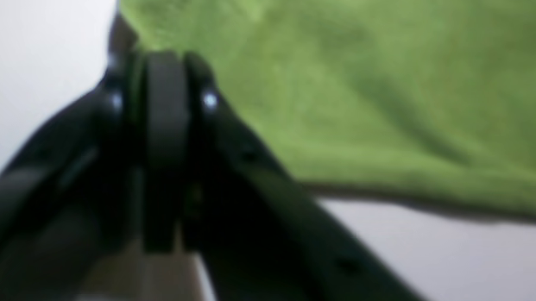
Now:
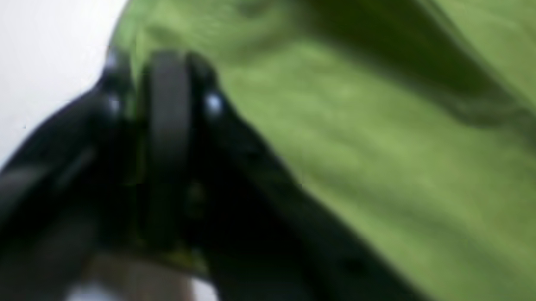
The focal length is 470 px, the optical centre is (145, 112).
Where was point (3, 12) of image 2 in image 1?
out of view
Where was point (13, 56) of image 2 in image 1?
out of view
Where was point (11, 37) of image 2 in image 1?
out of view
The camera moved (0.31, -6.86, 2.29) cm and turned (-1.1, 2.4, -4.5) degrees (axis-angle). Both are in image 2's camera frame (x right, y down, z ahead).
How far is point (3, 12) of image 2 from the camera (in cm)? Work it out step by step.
Match in image 1: out of view, so can't triangulate
Depth by eye ~ 13.0 cm
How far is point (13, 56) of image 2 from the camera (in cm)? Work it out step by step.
Match in image 1: out of view, so can't triangulate
Depth by eye ~ 12.7 cm
